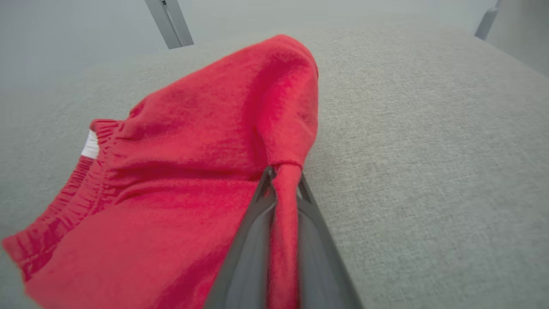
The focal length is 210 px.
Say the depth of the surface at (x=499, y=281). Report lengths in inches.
3.7 in
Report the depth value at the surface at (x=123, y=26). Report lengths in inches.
21.9 in
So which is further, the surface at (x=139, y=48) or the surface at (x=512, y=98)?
the surface at (x=139, y=48)
